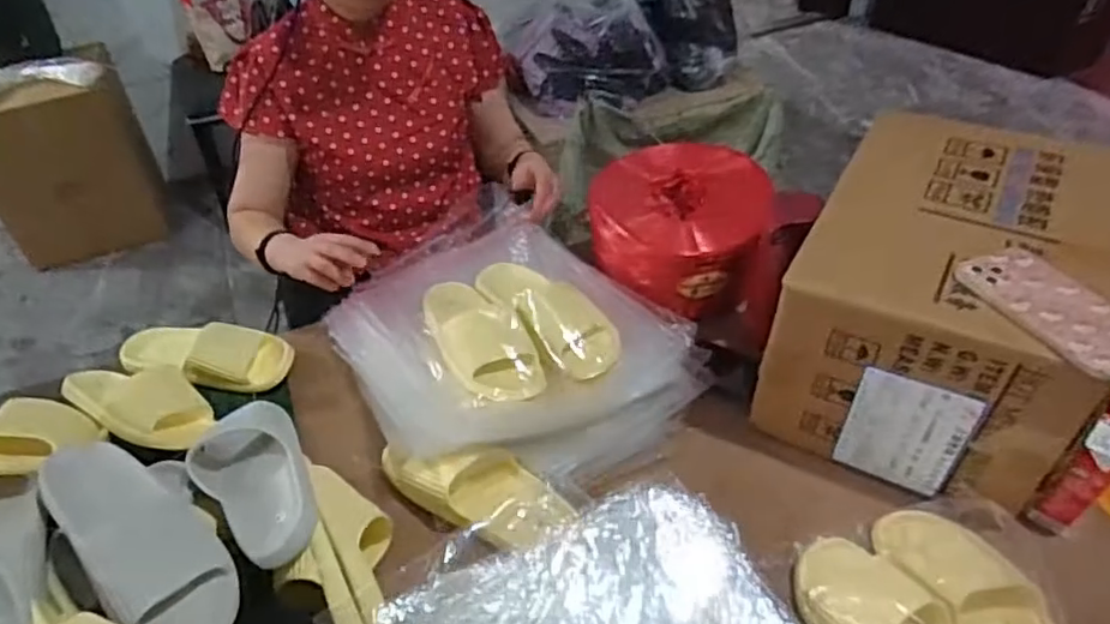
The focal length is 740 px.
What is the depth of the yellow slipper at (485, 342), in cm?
93.6
